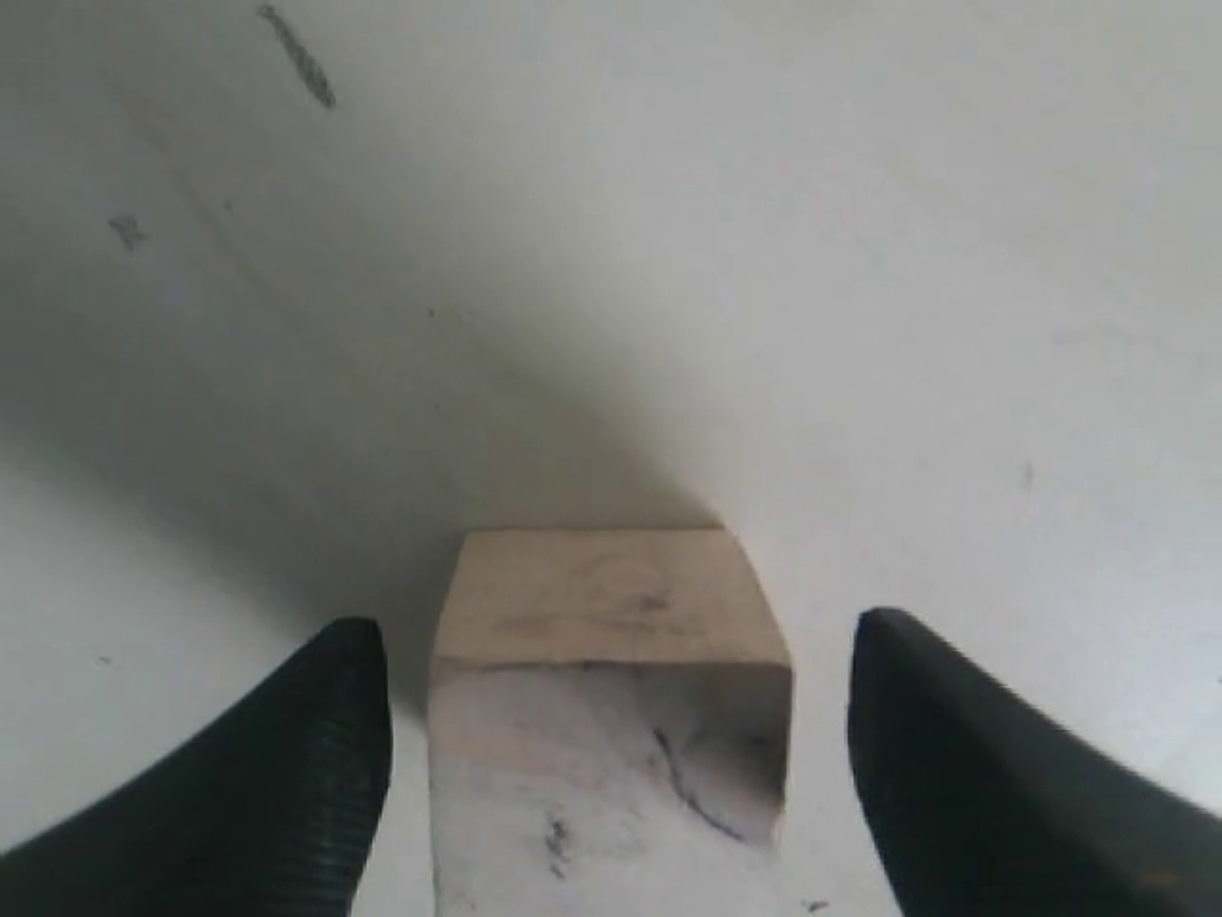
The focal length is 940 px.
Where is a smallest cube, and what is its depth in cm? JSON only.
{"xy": [611, 688], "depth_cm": 10.3}
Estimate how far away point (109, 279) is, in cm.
12.8
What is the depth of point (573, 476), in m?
0.137
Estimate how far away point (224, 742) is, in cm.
8.7
